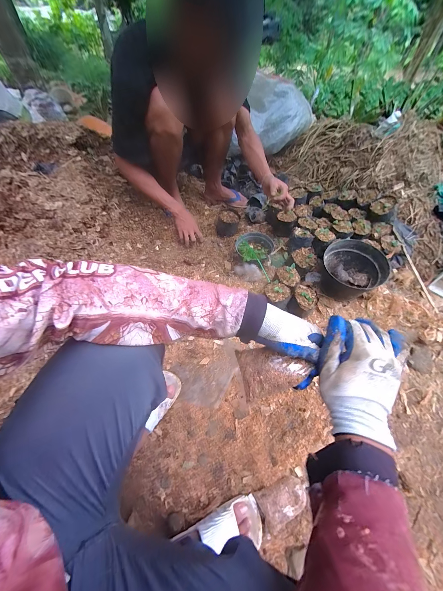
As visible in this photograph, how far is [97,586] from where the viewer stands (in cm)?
27.2

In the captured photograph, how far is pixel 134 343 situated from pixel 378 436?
0.304 m

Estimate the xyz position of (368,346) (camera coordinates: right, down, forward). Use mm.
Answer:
(178, 62, 269)

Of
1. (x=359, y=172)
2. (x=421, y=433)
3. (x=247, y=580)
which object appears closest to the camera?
(x=247, y=580)

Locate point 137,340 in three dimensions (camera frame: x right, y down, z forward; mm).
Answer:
(-106, 57, 280)

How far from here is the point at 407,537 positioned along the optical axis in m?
0.190

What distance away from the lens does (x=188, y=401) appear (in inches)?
25.52

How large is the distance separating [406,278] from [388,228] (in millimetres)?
220

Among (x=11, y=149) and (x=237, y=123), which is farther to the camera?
(x=11, y=149)

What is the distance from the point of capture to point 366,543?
0.187 m

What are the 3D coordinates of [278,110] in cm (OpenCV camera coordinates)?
(29.2, -94.4, 113.5)

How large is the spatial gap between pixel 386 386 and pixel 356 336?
2.51 inches

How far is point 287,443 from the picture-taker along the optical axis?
2.036ft

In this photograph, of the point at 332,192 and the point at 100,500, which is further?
the point at 332,192

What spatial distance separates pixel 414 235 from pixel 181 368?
1095mm

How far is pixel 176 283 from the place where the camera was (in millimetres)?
282

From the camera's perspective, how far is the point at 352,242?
2.719 feet

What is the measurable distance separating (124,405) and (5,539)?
0.444 feet

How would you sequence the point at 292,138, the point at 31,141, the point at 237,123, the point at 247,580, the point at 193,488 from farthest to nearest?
the point at 292,138 → the point at 31,141 → the point at 237,123 → the point at 193,488 → the point at 247,580

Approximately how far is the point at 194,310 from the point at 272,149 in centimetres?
131.9

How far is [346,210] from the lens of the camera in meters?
1.006

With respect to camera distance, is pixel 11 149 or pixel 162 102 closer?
pixel 162 102

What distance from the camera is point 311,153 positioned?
119.8cm
